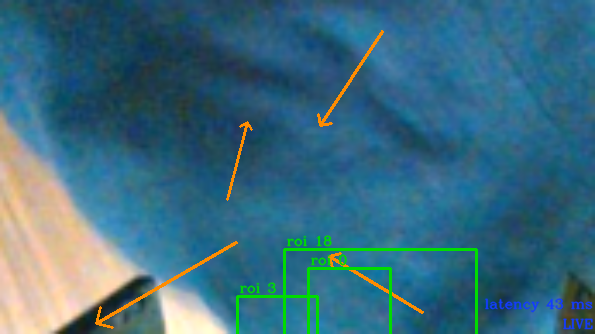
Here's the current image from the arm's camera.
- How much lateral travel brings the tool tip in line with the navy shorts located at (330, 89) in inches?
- left 0.5 inches
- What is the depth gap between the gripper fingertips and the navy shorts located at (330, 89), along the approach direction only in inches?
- roughly 5.9 inches
